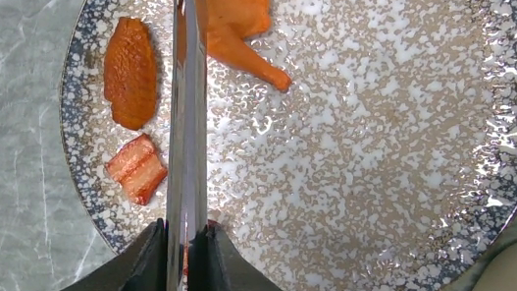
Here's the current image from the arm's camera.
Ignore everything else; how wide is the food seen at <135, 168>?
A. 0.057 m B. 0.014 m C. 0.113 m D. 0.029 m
D. 0.029 m
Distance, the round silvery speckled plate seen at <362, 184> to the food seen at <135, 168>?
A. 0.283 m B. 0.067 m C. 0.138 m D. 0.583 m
C. 0.138 m
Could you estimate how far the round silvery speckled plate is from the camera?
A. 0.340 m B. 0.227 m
B. 0.227 m
